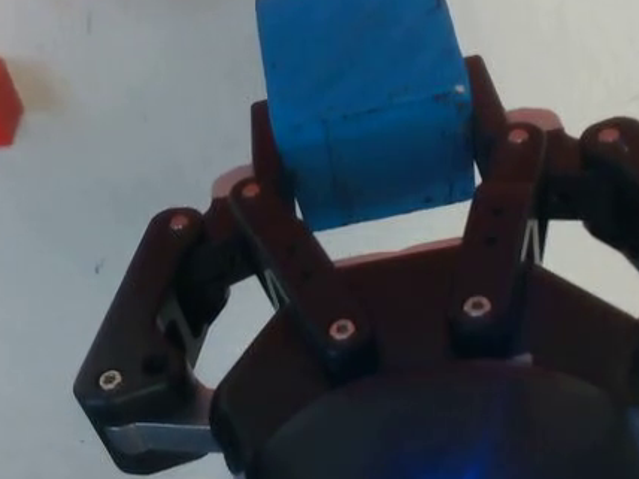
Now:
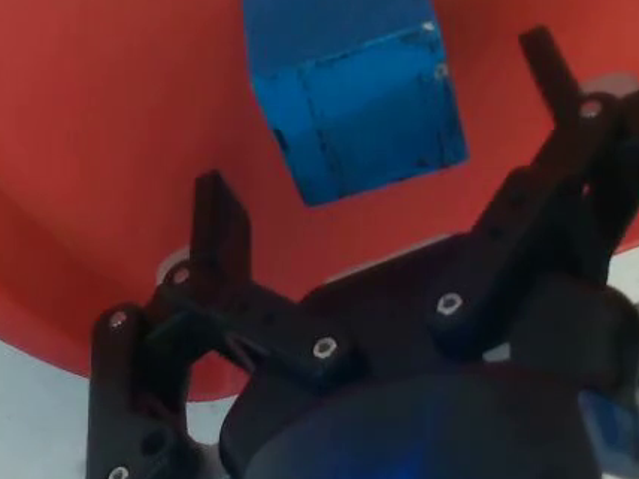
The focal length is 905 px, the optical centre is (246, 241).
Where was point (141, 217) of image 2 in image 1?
out of view
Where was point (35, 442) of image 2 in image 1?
out of view
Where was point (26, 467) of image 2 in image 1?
out of view
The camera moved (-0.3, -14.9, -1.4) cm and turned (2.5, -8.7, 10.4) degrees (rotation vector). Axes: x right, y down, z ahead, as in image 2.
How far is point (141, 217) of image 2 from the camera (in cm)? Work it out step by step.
In image 1: out of view, so can't triangulate
Depth by eye ≈ 33.6 cm
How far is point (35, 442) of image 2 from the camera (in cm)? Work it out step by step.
In image 1: out of view, so can't triangulate
Depth by eye ≈ 44.9 cm
